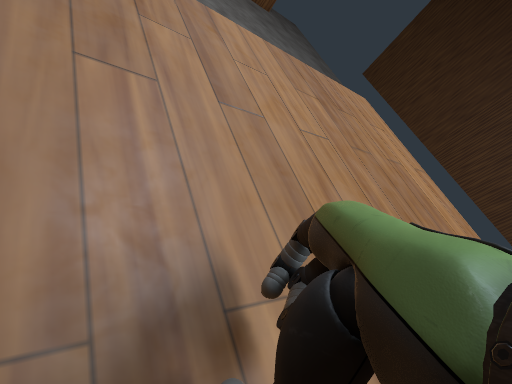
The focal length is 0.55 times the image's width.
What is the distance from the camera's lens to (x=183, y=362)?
0.161m

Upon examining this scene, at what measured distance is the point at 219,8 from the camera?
3.808 metres

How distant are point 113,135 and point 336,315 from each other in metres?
0.220

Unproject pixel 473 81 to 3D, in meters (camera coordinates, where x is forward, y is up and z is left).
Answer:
(6.221, 2.368, -4.662)

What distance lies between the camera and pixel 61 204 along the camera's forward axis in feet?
0.575

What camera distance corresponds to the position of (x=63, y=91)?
0.231 metres

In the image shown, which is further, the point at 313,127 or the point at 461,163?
the point at 461,163

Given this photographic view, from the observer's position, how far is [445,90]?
660.9 centimetres

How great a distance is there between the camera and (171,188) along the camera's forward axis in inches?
9.24

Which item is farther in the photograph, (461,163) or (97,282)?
(461,163)

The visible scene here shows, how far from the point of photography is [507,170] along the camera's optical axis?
5.681 metres

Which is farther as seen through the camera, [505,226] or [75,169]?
[505,226]

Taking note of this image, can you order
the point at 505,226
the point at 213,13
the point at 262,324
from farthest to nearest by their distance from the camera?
1. the point at 505,226
2. the point at 213,13
3. the point at 262,324

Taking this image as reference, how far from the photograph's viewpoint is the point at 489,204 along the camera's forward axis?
5.848 metres

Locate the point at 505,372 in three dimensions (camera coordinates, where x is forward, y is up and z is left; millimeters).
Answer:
(41, -25, -35)

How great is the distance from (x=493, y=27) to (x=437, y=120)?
6.679 ft

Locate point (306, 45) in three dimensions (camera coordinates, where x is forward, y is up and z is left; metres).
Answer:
(5.860, 2.958, -1.020)

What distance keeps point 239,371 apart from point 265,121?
322 mm

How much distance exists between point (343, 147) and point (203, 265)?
1.385 ft

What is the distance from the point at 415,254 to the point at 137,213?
18.0cm

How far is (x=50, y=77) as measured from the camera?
0.761 feet

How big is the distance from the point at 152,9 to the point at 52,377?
465mm

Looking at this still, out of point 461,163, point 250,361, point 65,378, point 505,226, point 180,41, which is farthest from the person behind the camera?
point 461,163
